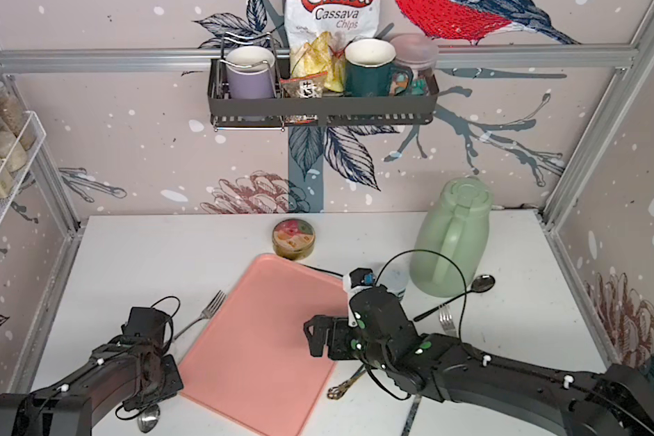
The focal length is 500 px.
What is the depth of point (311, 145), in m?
1.16
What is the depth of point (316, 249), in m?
1.18
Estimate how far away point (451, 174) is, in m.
1.23
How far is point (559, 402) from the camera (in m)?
0.50
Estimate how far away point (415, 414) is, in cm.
91.0
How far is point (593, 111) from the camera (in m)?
1.06
